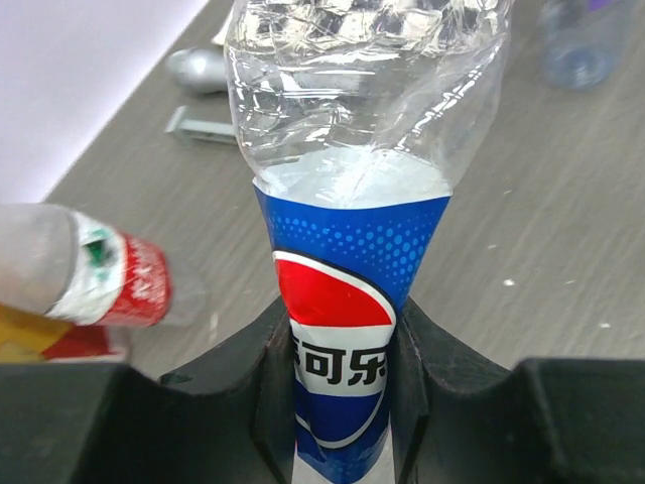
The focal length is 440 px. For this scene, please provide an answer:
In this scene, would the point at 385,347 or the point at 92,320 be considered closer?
the point at 385,347

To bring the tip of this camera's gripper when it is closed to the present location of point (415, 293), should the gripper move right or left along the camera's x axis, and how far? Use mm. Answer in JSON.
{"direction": "right", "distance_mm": 62}

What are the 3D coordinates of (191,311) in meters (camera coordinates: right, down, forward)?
(-0.109, 0.058, 0.373)

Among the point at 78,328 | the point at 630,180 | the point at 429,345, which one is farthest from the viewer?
the point at 78,328

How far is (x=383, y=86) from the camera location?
3.61 inches

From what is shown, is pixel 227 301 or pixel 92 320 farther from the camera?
pixel 227 301

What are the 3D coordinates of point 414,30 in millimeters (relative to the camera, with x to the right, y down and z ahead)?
(19, -44, 90)

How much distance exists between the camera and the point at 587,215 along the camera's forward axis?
28.6 cm

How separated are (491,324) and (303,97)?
23.9 centimetres

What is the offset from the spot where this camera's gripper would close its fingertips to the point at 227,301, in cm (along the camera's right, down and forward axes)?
(-8.8, 3.3, 23.2)

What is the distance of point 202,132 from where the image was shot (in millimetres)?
452

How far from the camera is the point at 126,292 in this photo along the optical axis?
0.314m

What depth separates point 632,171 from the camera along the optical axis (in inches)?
11.18

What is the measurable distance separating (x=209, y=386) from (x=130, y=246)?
0.295 m

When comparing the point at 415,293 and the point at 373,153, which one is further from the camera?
the point at 415,293

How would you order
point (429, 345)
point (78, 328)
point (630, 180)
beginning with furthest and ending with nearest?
point (78, 328), point (630, 180), point (429, 345)

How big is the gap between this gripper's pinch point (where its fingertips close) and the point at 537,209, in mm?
216

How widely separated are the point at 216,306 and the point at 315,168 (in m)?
0.312

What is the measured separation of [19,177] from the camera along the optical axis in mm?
546

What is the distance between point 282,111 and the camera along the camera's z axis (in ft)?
0.317

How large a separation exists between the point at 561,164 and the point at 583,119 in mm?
42

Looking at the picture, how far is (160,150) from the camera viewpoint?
0.498 meters

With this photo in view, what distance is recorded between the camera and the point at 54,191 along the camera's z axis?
1.808 ft

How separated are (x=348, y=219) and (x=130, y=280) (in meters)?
0.270

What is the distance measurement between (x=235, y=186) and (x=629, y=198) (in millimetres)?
328

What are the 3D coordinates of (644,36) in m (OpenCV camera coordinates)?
(0.248, -0.159, 0.318)

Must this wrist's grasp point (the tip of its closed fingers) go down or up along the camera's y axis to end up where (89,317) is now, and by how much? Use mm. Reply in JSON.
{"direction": "down", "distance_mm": 32}
